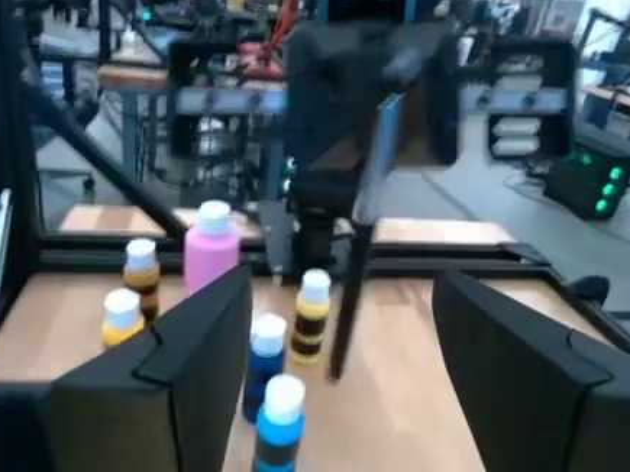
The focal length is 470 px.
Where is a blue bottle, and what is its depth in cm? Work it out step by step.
Pixel: (281, 420)
Edges: (256, 421), (302, 426)
Apparent size = sqrt((302 - 256)**2 + (426 - 421)**2) = 46 px
Physical size ~ 3.3 cm
Depth = focal length * physical size / apparent size = 470 * 3.3 / 46 = 33.7 cm
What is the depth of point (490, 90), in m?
0.214
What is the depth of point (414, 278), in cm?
67.4
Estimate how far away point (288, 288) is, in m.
0.610
